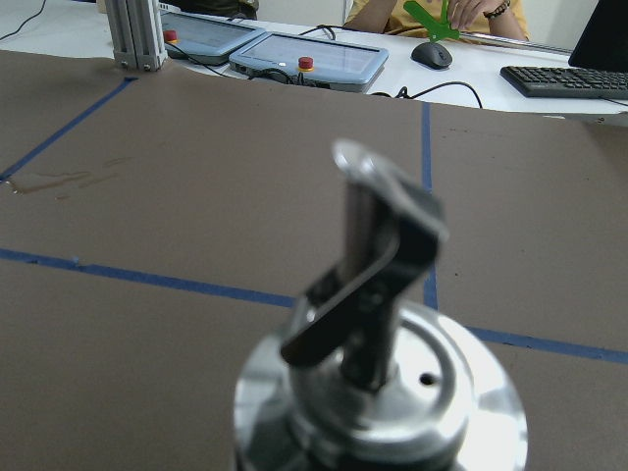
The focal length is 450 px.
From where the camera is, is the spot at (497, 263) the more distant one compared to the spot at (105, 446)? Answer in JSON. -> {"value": true}
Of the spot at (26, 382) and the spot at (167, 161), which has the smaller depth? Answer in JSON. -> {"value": "spot at (26, 382)"}
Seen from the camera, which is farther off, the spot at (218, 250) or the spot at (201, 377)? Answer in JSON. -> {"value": "spot at (218, 250)"}
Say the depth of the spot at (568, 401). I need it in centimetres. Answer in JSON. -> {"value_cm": 27.7}
